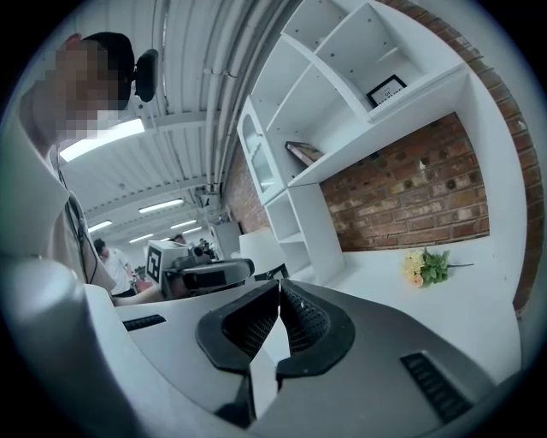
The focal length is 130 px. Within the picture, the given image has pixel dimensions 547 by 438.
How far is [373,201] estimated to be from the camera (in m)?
0.54

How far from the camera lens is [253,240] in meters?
0.53

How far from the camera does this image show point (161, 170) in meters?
2.07

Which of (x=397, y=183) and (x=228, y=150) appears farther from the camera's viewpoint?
(x=228, y=150)

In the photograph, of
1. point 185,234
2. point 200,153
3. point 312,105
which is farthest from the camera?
point 185,234

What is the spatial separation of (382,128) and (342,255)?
0.62 meters

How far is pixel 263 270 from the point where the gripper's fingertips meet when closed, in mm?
416

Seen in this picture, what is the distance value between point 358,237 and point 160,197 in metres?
4.07

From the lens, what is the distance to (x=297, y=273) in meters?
0.80

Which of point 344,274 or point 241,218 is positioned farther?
point 241,218

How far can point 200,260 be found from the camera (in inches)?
8.43

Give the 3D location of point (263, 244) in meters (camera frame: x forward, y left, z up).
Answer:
(0.532, 0.062, -0.109)

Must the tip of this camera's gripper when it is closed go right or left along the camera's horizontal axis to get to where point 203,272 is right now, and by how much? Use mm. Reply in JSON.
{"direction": "left", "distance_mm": 97}

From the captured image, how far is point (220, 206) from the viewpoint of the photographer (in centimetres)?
367.7

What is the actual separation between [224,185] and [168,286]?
3.40 m

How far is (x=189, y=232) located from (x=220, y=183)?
71.21 inches

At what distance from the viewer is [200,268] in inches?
6.36

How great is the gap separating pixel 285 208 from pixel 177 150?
7.823 ft

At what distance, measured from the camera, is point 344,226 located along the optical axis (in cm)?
71.6

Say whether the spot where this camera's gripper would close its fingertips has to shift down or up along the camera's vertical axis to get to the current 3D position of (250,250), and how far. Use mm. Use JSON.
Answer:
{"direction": "down", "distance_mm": 80}

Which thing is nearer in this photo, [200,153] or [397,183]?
[397,183]

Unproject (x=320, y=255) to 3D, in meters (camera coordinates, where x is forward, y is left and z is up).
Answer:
(0.599, -0.204, -0.181)

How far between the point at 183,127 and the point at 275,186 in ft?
5.88

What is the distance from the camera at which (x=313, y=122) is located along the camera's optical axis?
60.7 centimetres

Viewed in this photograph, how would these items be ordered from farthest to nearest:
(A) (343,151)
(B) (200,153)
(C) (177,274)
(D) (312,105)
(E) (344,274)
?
(B) (200,153) → (E) (344,274) → (D) (312,105) → (A) (343,151) → (C) (177,274)

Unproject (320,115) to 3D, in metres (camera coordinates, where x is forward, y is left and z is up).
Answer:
(0.560, -0.216, 0.533)

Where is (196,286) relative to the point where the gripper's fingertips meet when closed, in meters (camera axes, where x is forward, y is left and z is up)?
(0.051, 0.113, -0.046)
